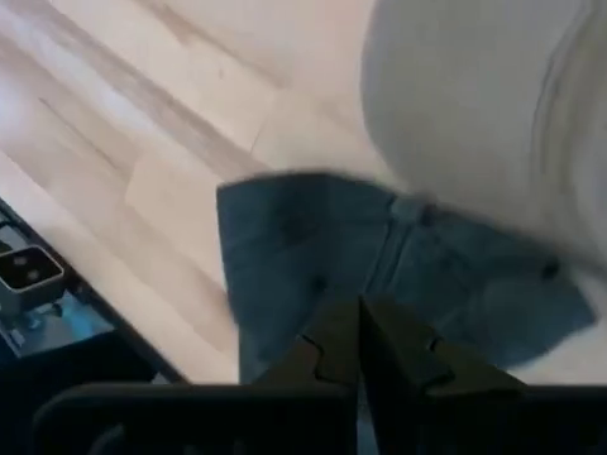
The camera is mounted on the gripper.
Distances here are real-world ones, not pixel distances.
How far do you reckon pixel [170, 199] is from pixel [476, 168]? 8.4 inches
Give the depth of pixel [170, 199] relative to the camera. 12.2 inches
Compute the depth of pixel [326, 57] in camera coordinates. 9.2 inches
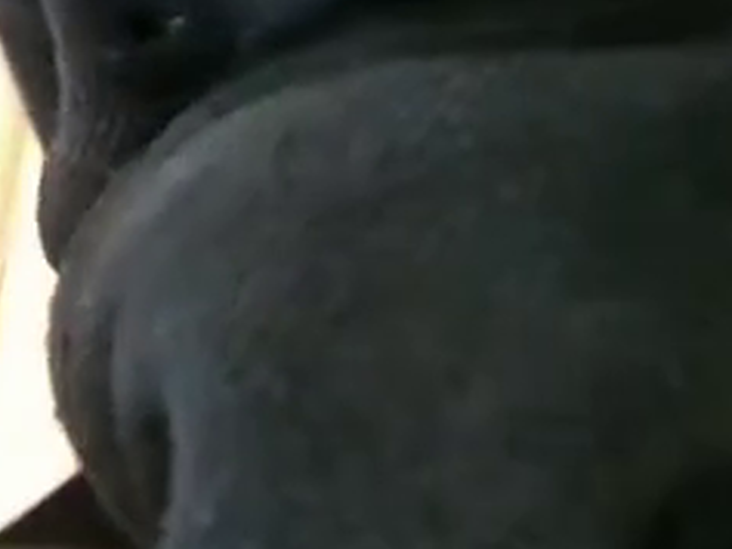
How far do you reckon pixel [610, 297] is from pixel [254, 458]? 0.8 inches
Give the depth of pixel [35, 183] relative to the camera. 16.7 inches
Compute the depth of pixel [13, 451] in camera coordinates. 14.0 inches
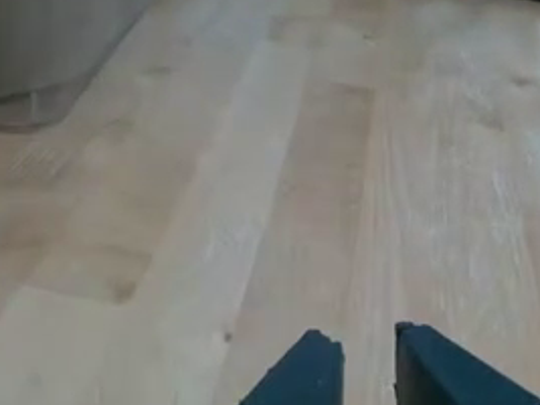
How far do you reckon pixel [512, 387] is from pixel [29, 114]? 14.5 inches
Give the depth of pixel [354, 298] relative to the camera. 11.9 inches
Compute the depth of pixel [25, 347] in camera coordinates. 10.3 inches
